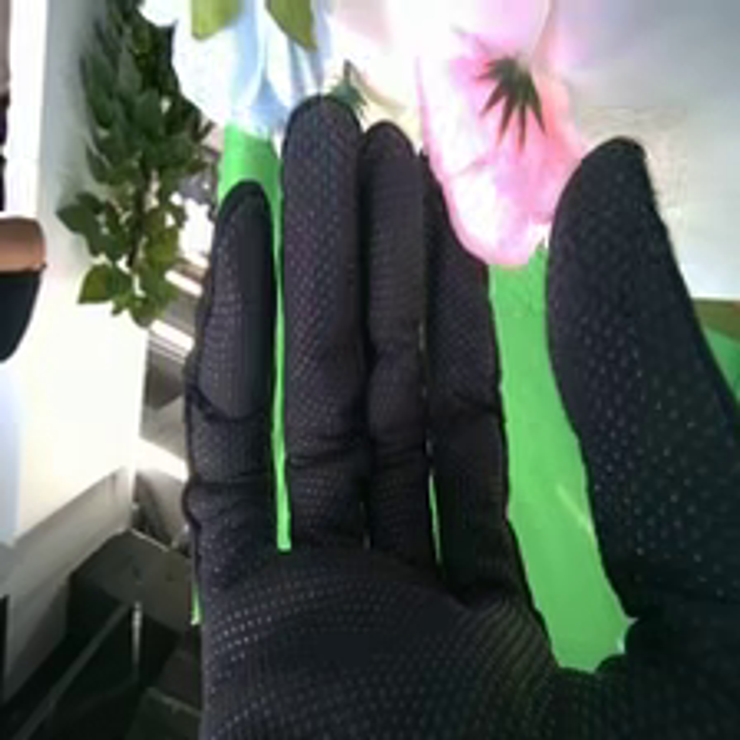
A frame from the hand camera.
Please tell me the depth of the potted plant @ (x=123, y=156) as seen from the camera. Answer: 2.39 metres.
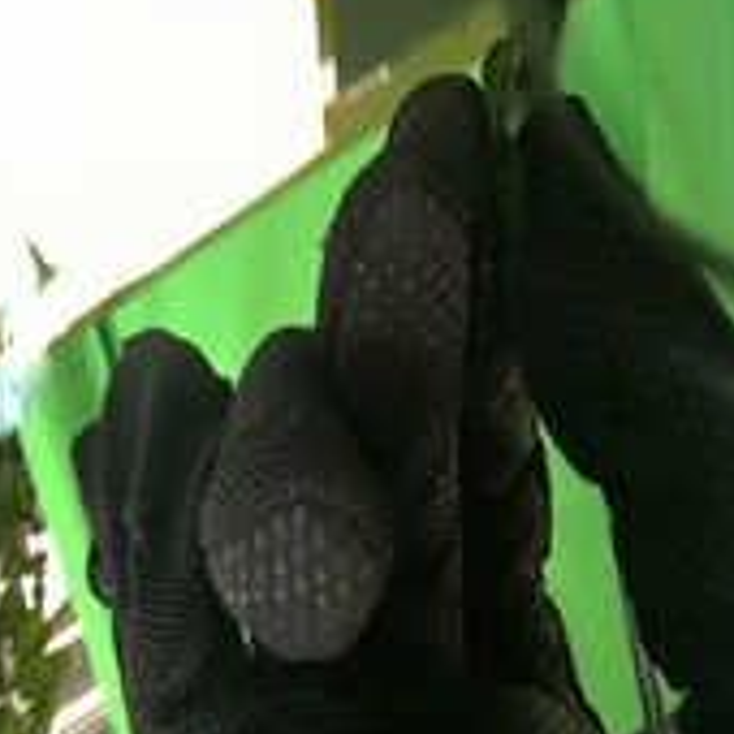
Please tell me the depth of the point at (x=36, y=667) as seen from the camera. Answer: 2.59 metres.
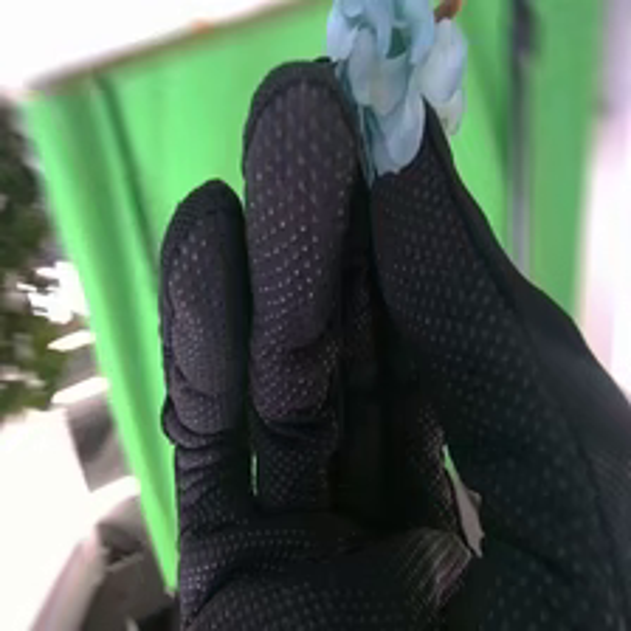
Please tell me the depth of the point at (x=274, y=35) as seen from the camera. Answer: 1.05 metres.
